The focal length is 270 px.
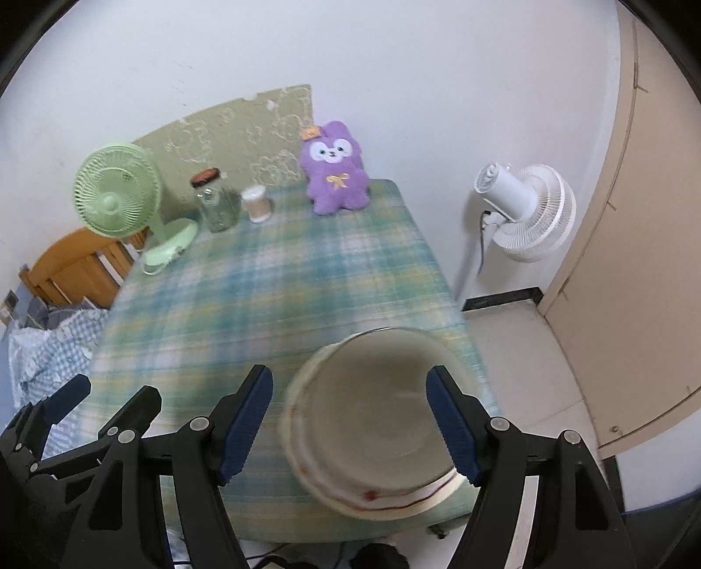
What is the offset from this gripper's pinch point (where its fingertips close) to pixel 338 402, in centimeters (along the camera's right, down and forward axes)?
(-0.9, 4.2, 6.6)

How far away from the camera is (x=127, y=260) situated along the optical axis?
26.86 inches

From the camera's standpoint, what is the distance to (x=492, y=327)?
116.0cm

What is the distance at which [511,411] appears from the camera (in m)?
0.898

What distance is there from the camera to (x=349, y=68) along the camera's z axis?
17.17 inches

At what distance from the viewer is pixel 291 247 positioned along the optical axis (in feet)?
1.663

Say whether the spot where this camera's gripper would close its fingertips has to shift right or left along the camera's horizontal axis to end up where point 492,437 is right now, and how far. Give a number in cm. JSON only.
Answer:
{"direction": "right", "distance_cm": 4.4}

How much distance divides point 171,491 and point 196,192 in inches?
22.16

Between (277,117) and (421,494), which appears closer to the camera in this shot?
(421,494)

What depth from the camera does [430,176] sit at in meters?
0.681

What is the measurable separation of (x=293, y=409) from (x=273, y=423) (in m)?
0.058

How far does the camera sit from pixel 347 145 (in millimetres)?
522

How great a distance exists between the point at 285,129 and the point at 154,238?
0.441m

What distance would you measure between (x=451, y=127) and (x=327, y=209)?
40.8 cm

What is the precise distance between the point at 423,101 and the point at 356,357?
0.633m

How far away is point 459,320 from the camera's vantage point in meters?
0.368

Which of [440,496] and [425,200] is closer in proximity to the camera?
[440,496]

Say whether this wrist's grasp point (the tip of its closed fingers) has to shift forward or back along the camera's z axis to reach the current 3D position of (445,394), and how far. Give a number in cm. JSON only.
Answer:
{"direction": "back", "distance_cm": 3.5}

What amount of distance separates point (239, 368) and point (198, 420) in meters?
0.299

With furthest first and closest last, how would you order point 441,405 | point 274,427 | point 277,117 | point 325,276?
point 277,117, point 325,276, point 274,427, point 441,405

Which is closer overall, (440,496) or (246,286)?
(440,496)

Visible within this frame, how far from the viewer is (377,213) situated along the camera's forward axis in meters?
0.557

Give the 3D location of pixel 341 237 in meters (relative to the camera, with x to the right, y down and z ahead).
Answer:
(-0.014, -0.119, 0.510)

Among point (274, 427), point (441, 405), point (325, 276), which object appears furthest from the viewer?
point (325, 276)

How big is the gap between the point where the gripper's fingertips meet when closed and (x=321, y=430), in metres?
0.078

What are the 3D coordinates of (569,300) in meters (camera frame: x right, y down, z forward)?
(1.023, 0.004, 0.943)

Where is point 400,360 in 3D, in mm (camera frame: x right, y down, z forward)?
(42, 49, 211)
